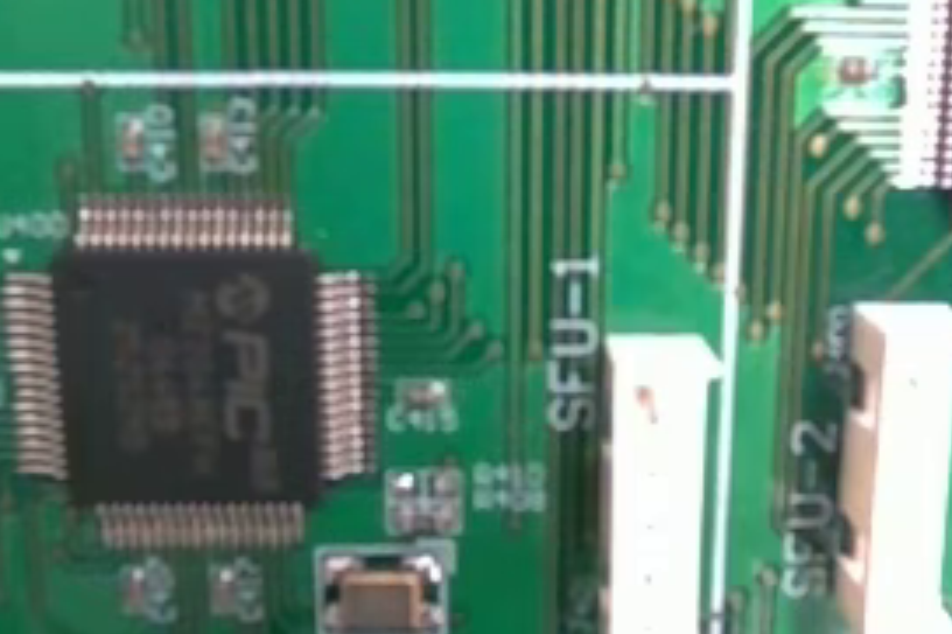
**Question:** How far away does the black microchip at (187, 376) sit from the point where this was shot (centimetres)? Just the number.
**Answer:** 5.2

